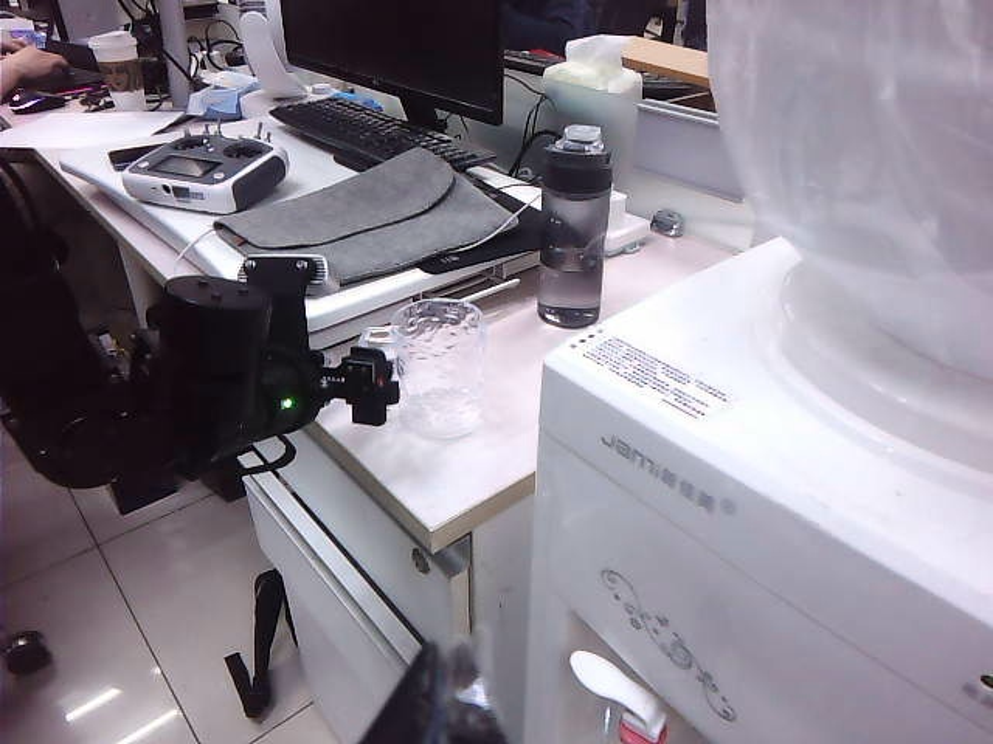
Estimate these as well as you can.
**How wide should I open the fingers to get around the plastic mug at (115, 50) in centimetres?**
~7.6 centimeters

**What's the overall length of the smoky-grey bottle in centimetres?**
~20.6 centimeters

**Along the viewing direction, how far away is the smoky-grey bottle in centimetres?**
~68.3 centimeters

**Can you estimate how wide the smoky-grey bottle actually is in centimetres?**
~6.2 centimeters

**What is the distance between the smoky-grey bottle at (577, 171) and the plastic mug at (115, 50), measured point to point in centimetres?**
~120.1 centimeters

